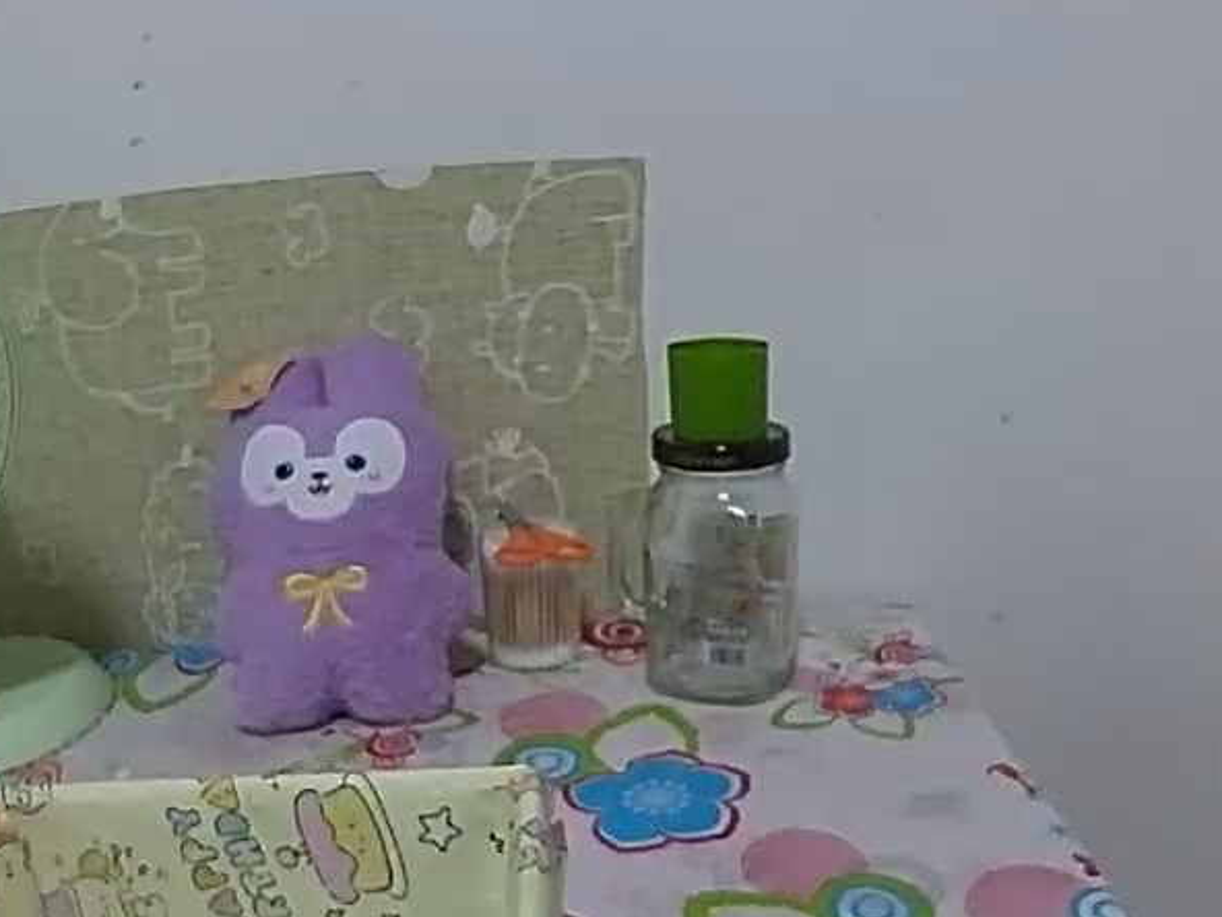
[request] If I poke the pale yellow cartoon-print box at pixel 294,884 on its right side, will it slide toward the centre of the photo?
[reply] no
[request] Turned a quarter turn counterclockwise, would the green lid at pixel 719,381 sit above the purple plush toy at pixel 329,494 in the picture?
[reply] yes
[request] Does moving the purple plush toy at pixel 329,494 leftward, as the camera sees it, eat into the gap between it and the green lid at pixel 719,381?
[reply] no
